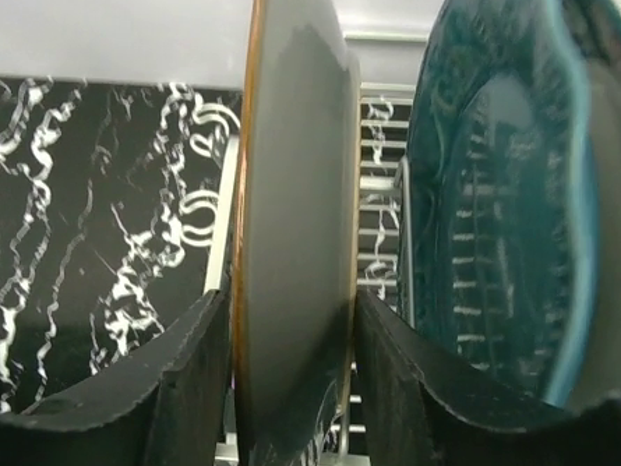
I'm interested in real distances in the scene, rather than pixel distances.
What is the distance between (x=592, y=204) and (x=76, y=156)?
1.742 feet

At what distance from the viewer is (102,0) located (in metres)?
0.501

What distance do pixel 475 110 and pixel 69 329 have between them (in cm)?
39.7

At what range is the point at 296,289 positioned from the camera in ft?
0.411

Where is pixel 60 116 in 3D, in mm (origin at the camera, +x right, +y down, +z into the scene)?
(-265, -124, 571)

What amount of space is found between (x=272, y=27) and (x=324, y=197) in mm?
43

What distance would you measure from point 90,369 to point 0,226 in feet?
0.564

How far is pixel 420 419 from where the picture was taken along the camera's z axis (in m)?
0.074

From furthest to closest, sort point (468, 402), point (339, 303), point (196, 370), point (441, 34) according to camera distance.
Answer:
point (441, 34) → point (339, 303) → point (196, 370) → point (468, 402)

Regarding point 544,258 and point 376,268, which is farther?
point 376,268

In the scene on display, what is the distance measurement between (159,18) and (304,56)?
0.443 meters

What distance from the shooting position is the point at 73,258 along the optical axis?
49.7 cm

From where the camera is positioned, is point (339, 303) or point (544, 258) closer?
point (544, 258)

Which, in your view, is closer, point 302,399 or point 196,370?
point 196,370

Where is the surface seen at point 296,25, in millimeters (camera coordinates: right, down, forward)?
(-3, -49, 128)

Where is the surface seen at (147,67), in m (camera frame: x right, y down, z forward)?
(-0.175, -0.177, 0.578)

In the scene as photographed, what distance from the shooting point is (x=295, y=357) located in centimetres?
12.8

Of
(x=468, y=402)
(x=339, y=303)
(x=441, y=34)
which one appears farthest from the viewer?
(x=441, y=34)

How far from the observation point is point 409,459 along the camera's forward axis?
82mm

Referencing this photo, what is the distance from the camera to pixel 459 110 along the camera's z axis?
0.746 ft

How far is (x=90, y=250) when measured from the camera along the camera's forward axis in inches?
19.75

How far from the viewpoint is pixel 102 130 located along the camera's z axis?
566 mm

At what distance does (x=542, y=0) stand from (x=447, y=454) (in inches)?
4.54
